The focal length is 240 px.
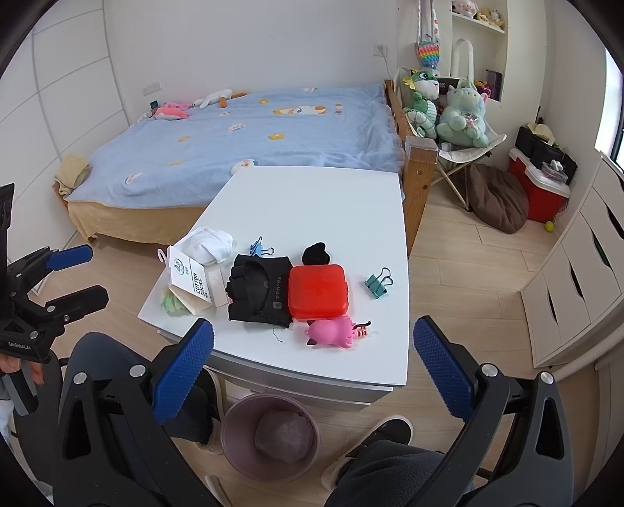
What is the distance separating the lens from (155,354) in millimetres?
693

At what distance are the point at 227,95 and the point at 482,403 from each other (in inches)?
73.35

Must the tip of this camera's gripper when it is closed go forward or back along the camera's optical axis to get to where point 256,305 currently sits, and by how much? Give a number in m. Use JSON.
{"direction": "forward", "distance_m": 0.121}

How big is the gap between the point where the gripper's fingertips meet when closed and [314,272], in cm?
14.2

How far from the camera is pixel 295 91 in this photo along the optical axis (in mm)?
1240

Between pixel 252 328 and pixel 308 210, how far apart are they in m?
0.206

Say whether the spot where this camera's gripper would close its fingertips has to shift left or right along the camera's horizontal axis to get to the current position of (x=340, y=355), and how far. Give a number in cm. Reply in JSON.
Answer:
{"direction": "right", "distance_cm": 2.7}

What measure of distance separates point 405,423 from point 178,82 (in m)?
2.401

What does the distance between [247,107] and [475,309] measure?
1.536m

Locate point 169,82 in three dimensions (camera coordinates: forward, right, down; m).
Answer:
(1.328, -1.168, -1.396)

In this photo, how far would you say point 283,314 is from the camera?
0.249 meters

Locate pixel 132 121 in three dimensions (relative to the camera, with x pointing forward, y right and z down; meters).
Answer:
(1.613, -1.785, -1.313)

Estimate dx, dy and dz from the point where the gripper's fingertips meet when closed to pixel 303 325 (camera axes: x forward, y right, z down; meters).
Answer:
(0.122, -0.010, 0.041)

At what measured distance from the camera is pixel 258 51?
1.125 meters

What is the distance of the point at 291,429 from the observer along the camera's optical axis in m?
0.513

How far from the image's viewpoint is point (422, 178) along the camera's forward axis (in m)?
0.448

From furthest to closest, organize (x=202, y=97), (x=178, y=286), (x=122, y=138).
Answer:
1. (x=202, y=97)
2. (x=122, y=138)
3. (x=178, y=286)

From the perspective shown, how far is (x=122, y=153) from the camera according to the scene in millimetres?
948

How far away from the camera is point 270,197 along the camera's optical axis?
16.31 inches

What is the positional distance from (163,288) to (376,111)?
1.006 metres

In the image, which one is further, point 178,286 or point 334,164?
point 334,164

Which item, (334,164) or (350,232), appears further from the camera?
(334,164)

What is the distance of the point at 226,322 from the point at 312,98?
133.2cm

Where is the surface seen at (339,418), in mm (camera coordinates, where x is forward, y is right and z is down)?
(551, 75, 462)

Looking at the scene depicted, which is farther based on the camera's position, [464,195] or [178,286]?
[464,195]

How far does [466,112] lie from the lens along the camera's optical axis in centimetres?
82.6

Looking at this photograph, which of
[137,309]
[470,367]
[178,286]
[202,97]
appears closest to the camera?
[470,367]
